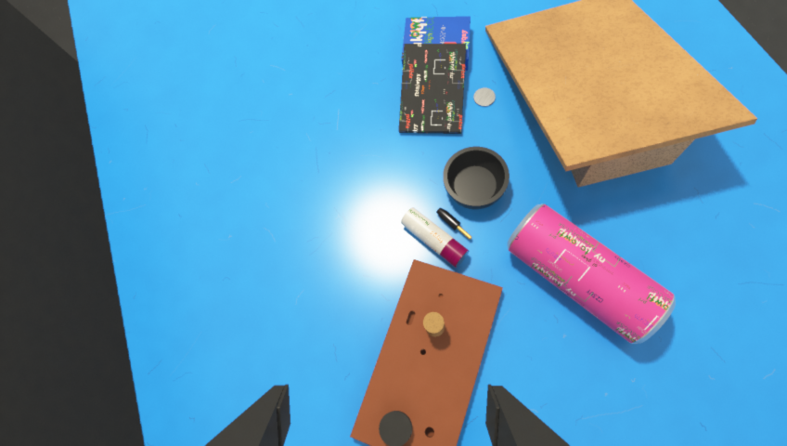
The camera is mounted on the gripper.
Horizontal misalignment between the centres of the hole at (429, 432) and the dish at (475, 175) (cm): 23.5
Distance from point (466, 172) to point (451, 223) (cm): 6.0
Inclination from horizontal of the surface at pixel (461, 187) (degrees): 0
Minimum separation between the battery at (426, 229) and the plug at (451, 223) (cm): 0.9
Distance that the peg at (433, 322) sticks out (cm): 2.8
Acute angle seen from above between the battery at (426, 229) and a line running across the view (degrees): 42
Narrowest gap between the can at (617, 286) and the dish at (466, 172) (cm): 3.3
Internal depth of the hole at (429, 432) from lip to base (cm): 1.0
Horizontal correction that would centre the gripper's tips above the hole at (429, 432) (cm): 2.9
